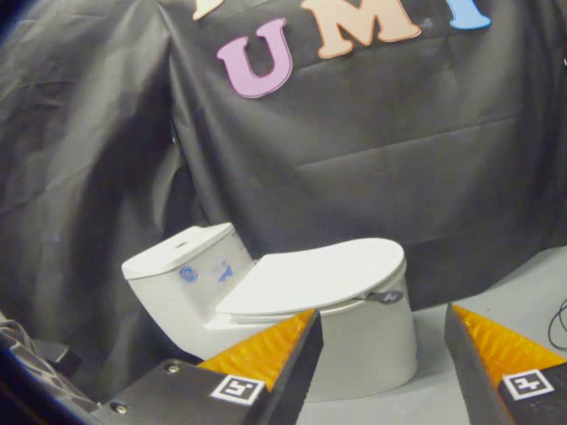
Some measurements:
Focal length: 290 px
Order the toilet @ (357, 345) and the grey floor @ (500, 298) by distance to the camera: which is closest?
The closer one is the toilet.
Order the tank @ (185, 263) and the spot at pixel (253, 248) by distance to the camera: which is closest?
The closer one is the tank @ (185, 263).
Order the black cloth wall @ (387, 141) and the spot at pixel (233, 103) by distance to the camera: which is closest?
The closer one is the black cloth wall @ (387, 141).
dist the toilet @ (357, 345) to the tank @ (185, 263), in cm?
roughly 45 centimeters
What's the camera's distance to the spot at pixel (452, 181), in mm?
Around 788 millimeters.
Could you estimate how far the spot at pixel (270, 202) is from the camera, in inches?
I'd estimate 42 inches.
